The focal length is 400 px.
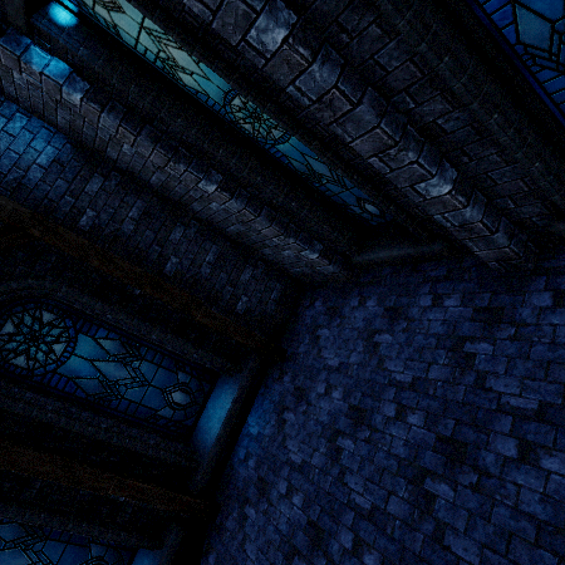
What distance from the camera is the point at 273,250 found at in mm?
7289

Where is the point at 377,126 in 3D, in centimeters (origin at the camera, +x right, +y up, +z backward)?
(78, 129, -328)

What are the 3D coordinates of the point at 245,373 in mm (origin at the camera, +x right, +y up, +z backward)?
(-660, -1631, -7264)

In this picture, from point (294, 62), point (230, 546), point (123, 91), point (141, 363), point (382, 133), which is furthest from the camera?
point (141, 363)

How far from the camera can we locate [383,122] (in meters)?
3.28

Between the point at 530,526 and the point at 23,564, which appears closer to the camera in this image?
the point at 530,526

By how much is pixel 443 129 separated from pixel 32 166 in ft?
19.4

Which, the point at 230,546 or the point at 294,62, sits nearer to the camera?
the point at 294,62

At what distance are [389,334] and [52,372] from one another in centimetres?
530

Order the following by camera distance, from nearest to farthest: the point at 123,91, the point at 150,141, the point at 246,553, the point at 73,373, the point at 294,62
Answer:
the point at 294,62 < the point at 123,91 < the point at 150,141 < the point at 246,553 < the point at 73,373

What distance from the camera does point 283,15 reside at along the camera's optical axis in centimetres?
287

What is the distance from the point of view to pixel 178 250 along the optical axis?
7.17 meters

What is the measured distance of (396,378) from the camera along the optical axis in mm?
5098

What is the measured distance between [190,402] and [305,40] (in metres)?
6.38

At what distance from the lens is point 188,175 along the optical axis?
223 inches

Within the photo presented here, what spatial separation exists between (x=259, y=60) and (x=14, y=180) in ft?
15.7

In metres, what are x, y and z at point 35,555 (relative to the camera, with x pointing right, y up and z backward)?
(-3.77, -4.18, -6.31)

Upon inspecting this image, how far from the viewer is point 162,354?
7345mm

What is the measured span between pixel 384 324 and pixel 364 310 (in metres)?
0.59

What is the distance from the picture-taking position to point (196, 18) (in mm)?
3397

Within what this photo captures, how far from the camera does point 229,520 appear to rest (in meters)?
6.53

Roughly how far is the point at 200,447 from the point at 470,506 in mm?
4798

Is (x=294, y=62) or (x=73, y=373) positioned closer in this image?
(x=294, y=62)
